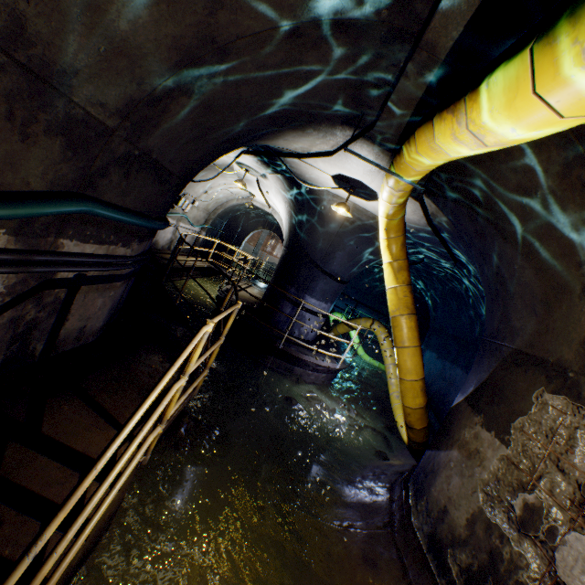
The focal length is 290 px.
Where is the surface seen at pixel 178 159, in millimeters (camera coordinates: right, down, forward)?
(-1219, -1424, 3133)

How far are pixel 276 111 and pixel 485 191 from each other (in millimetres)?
2509

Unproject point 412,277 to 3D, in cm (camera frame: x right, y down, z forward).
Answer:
(540, -68, 1314)

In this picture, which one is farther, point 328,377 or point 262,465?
point 328,377

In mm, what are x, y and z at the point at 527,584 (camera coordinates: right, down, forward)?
(1850, 2295, 2299)

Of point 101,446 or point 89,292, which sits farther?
point 89,292

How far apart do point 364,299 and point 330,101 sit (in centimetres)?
1456

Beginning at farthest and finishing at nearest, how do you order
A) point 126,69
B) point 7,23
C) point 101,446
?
point 101,446 > point 126,69 > point 7,23

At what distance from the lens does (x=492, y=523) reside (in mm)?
2775

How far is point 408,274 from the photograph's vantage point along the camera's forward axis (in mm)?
4930

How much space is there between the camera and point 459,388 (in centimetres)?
866

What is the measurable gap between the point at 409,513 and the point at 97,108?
5401mm

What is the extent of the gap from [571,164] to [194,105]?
10.3 ft

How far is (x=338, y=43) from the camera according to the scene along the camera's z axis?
2334 millimetres

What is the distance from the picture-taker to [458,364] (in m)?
9.56

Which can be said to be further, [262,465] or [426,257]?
[426,257]

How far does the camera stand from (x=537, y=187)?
2672 mm

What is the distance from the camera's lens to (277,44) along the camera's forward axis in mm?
2287

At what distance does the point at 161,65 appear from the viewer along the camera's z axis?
2.05m

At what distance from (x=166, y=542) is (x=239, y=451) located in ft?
5.63

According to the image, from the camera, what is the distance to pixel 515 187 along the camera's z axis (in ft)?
9.50

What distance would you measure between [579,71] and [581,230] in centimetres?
217

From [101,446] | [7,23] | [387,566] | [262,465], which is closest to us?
[7,23]
